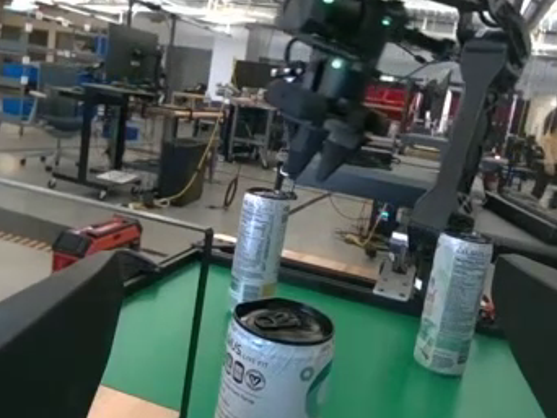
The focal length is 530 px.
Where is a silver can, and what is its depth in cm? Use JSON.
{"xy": [280, 332], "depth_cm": 26.4}
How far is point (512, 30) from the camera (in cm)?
67.4
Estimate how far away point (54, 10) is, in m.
5.252
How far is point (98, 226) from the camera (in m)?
2.565
